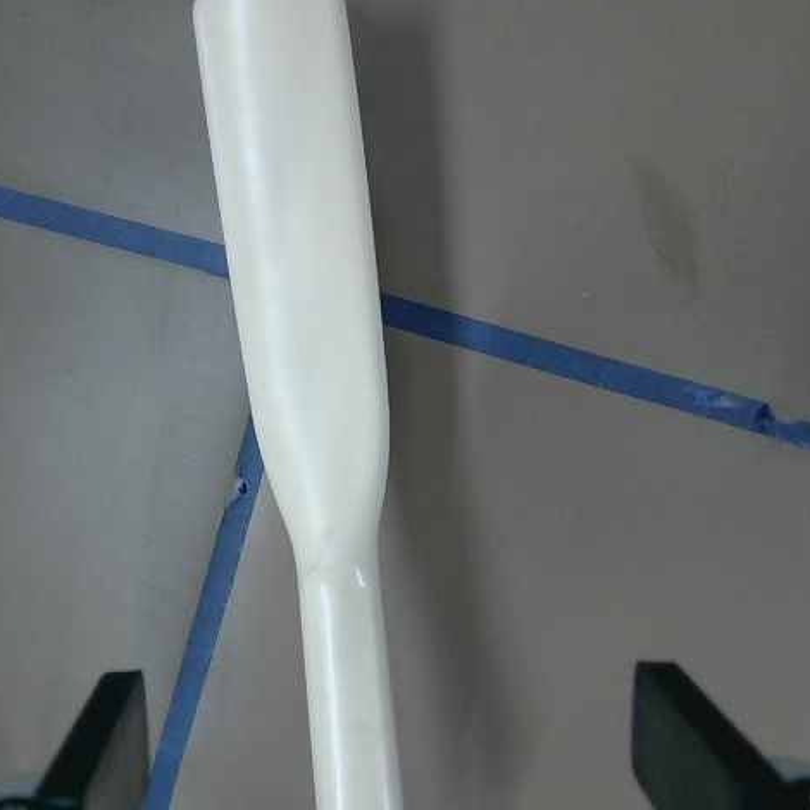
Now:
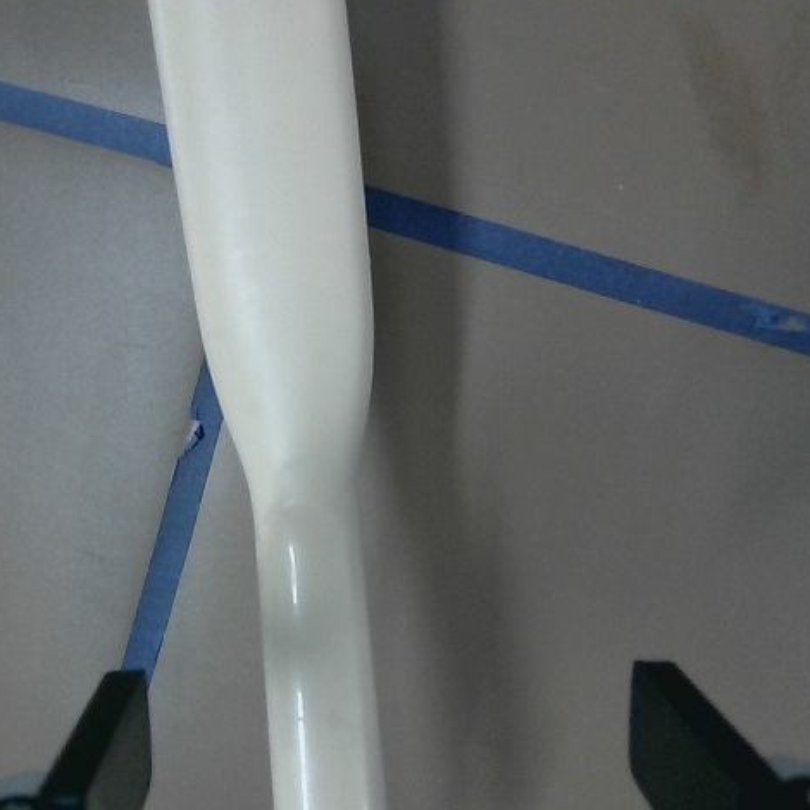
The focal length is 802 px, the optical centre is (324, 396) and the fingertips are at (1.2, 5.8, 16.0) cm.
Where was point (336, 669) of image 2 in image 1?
[363, 688]
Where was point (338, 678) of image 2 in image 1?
[364, 694]
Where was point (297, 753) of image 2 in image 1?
[332, 757]
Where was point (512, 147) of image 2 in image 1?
[497, 262]
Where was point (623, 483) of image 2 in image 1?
[591, 528]
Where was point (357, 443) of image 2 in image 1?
[377, 514]
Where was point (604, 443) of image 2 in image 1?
[575, 496]
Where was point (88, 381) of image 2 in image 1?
[150, 447]
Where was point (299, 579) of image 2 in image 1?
[332, 623]
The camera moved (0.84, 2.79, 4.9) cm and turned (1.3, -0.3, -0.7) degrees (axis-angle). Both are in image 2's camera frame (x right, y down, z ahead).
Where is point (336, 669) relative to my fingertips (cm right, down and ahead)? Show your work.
Same point in image 1: (363, 688)
Lens distortion: small
With the camera's turn undone = (363, 688) rotated by (-1.3, 0.3, 0.7) degrees = (364, 709)
Disparity in y = 709 − 669 = 40 px
Pixels from centre = 709 − 396 = 313 px
Depth = (focal length × move down − pixels from centre × move ahead) ÷ disparity = (802 × 2.79 − 313 × 4.9) ÷ 40 = (2237.58 − 1533.7) ÷ 40 = 703.88 ÷ 40 = 17.6 cm
Right of the camera = (x − centre x) × depth ÷ focal length = (336 − 324) × 17.6 ÷ 802 = 0.3 cm
Down from the camera = (y − centre y) × depth ÷ focal length = (669 − 396) × 17.6 ÷ 802 = 6.0 cm
Offset = (right, down, depth) − fingertips = (0.3, 6.0, 17.6) − (1.2, 5.8, 16.0) = (-0.9, 0.2, 1.6) cm
Between the fingers? no
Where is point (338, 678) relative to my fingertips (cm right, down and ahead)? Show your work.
Same point in image 1: (364, 694)
Lens distortion: small
With the camera's turn undone = (364, 694) rotated by (-1.3, 0.3, 0.7) degrees = (365, 715)
Disparity in y = 715 − 678 = 37 px
Pixels from centre = 715 − 396 = 319 px
Depth = (focal length × move down − pixels from centre × move ahead) ÷ disparity = (802 × 2.79 − 319 × 4.9) ÷ 37 = (2237.58 − 1563.1) ÷ 37 = 674.48 ÷ 37 = 18.2 cm
Right of the camera = (x − centre x) × depth ÷ focal length = (338 − 324) × 18.2 ÷ 802 = 0.3 cm
Down from the camera = (y − centre y) × depth ÷ focal length = (678 − 396) × 18.2 ÷ 802 = 6.4 cm
Offset = (right, down, depth) − fingertips = (0.3, 6.4, 18.2) − (1.2, 5.8, 16.0) = (-0.9, 0.6, 2.2) cm
Between the fingers? no
